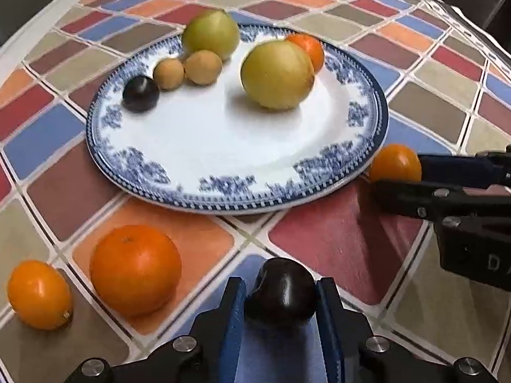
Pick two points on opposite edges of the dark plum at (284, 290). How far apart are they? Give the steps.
Actual size ≈ 2.7 cm
Opposite edges: (275, 326), (293, 260)
Size in the image = √((293 − 275)² + (326 − 260)²) = 68 px
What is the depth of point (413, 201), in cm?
13.6
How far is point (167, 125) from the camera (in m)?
0.20
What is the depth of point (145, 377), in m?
0.06
